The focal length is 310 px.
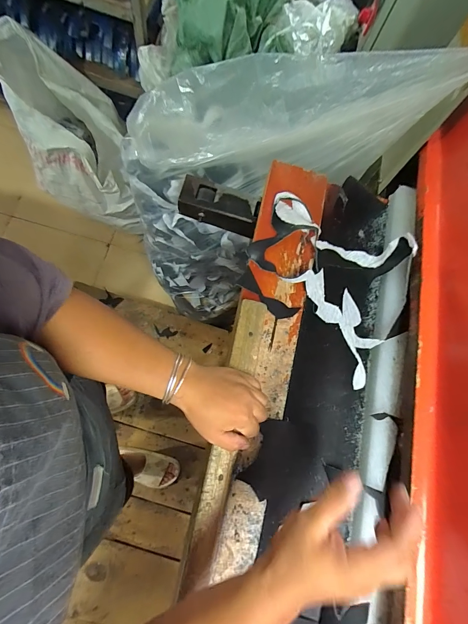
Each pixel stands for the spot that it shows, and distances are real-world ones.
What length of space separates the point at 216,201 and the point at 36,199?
4.003 ft

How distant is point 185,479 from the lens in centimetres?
119.4

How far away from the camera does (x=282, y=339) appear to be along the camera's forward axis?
0.500m

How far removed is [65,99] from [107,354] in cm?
131.5

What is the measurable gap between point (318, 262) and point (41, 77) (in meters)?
1.276

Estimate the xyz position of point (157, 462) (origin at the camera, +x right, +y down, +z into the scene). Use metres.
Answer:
(-0.289, 0.568, 1.136)

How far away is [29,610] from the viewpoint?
185mm

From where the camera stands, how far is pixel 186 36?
1.039m

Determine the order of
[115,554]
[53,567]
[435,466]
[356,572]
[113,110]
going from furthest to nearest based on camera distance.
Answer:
[113,110]
[115,554]
[435,466]
[356,572]
[53,567]

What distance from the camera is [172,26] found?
102.6 cm

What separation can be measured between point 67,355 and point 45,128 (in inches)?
42.34

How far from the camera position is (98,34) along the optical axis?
1.149 metres

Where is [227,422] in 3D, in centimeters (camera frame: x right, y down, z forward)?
(-0.9, 13.4, 36.7)

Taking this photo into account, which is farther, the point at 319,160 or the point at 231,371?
the point at 319,160

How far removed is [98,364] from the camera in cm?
34.2

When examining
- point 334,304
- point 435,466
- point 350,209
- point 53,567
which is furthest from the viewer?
point 350,209

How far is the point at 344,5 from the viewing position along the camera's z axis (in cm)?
108.5

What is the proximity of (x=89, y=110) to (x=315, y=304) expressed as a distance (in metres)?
1.276

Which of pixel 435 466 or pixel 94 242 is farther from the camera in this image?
pixel 94 242

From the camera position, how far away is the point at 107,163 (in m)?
1.416

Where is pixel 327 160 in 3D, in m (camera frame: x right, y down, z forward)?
(0.178, -0.286, 0.604)

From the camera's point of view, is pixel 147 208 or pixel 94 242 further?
pixel 94 242

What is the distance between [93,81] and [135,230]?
0.573 meters
